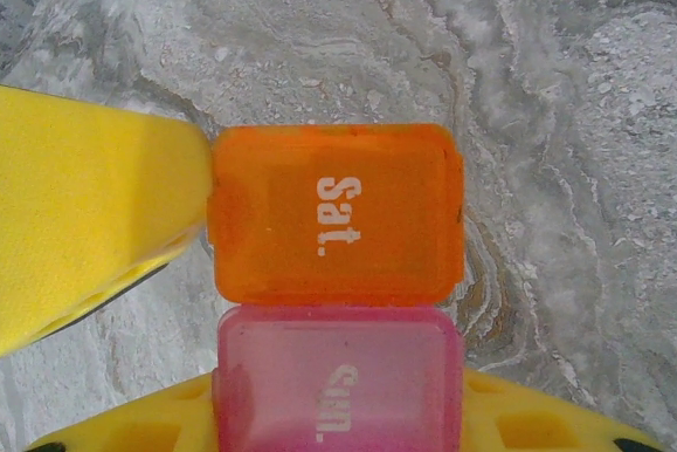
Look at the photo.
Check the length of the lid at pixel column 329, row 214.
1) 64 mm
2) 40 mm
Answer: 2
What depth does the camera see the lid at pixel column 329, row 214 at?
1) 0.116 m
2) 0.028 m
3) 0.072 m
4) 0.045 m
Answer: 3
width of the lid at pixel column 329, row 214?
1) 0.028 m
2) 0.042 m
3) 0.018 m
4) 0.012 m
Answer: 1
